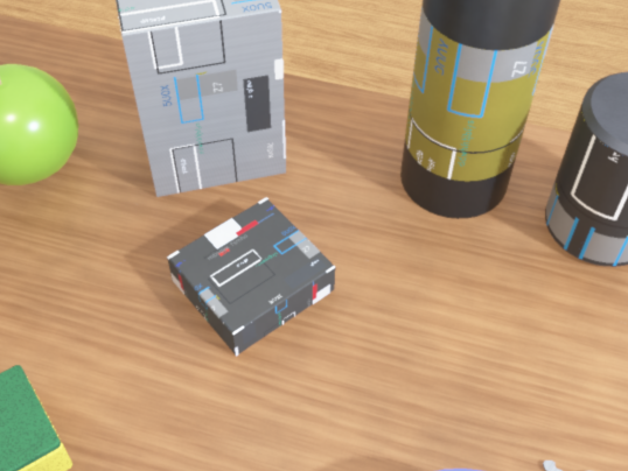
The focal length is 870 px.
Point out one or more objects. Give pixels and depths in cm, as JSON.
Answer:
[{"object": "can", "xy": [618, 170], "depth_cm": 49.8}, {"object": "box", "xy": [204, 67], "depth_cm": 52.1}]

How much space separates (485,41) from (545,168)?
178 millimetres

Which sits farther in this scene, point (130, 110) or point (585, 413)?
point (130, 110)

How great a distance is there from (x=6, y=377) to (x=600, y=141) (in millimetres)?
360

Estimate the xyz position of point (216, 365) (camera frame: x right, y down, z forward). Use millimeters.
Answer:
(-59, 79, 525)

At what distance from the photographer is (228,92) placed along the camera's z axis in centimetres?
54.2

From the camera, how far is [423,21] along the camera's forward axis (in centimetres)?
49.7

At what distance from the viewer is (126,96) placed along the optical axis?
66.4cm

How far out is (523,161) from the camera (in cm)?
62.6

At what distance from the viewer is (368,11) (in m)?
2.06

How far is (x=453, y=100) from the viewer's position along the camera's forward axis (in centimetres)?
51.0

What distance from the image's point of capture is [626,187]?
50.5 cm

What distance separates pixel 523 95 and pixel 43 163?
0.31m

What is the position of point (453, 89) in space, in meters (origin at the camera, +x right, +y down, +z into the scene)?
(0.081, -0.085, 0.504)

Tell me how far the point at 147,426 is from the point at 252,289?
0.10 m

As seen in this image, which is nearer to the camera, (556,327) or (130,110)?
(556,327)

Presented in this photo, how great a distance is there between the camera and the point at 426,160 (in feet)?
1.84

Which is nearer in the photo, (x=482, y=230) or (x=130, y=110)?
(x=482, y=230)
